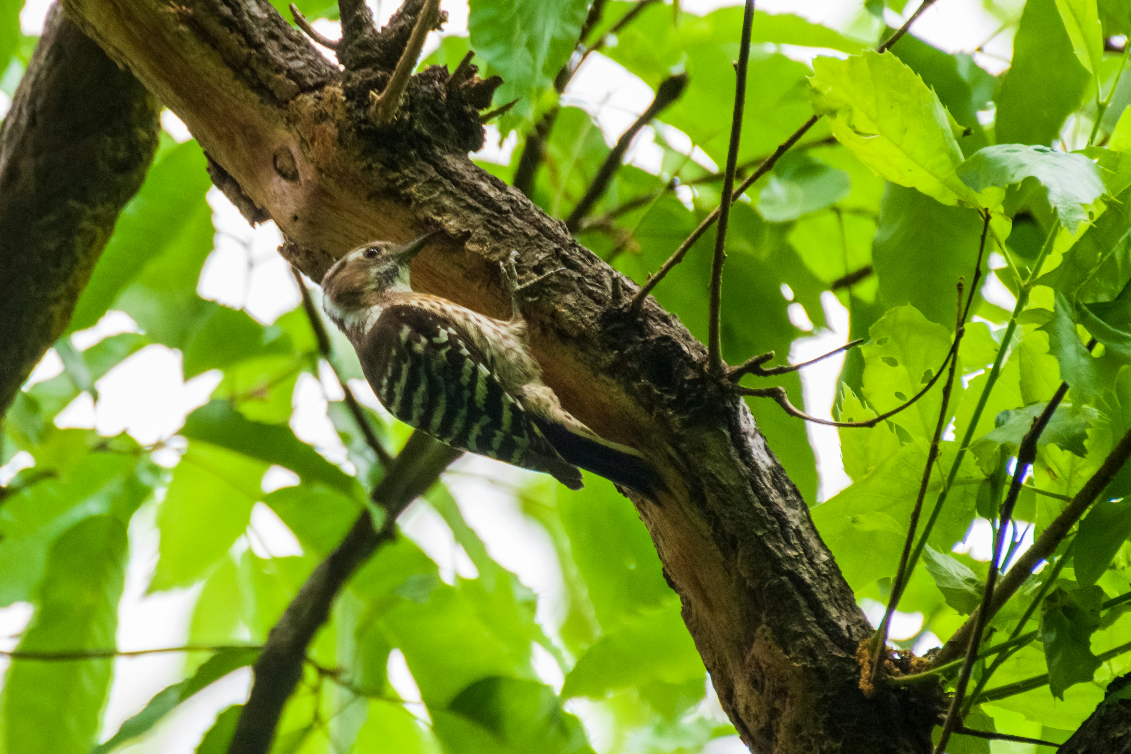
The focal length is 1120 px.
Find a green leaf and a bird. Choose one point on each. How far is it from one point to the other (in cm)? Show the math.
Green leaf: pixel (150, 232), depth ≈ 44.6 cm
Bird: pixel (467, 370), depth ≈ 40.4 cm
Gap across the image ≈ 14.1 cm
Depth gap = 44.6 - 40.4 = 4.2 cm
Distance = √(gap across the image² + depth gap²) = √(14.1² + 4.2²) = 14.7 cm
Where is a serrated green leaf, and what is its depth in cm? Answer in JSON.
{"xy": [266, 446], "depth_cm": 42.4}
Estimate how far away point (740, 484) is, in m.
0.30
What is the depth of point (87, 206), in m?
0.46
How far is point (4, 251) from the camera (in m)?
0.46
